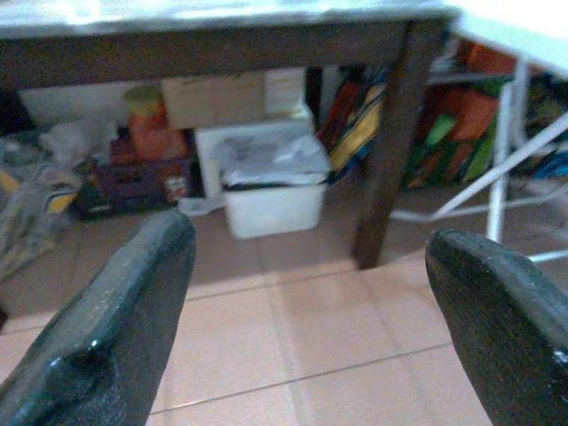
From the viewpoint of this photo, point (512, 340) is 2.6 in away.
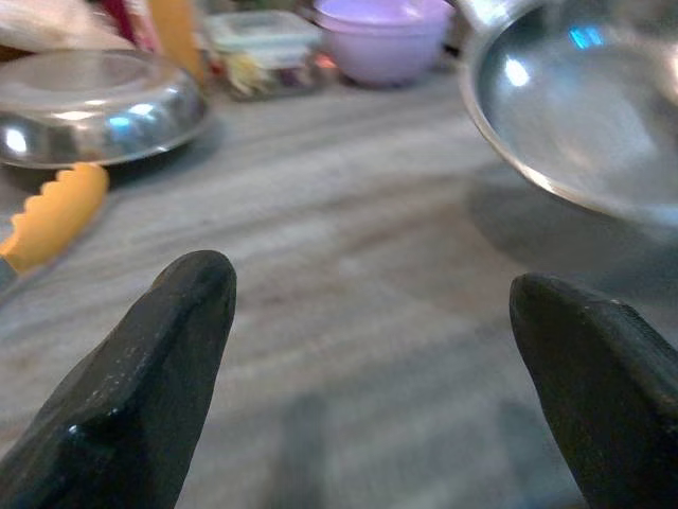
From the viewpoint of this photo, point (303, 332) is 7.0 in away.
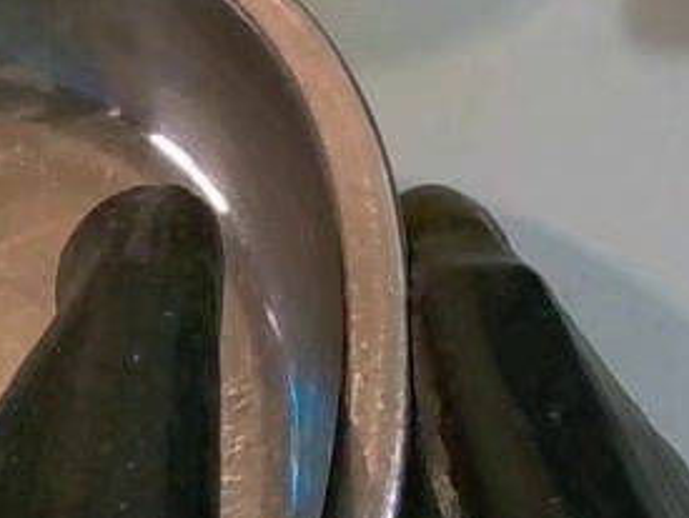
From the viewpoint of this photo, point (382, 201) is 3.4 in away.
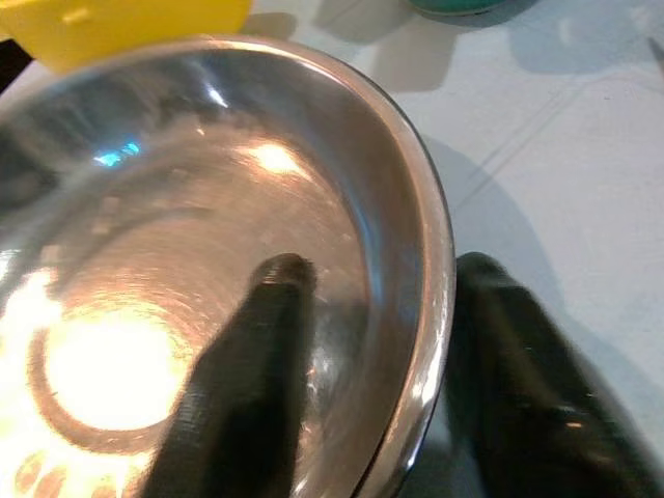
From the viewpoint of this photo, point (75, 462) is 4.4 in away.
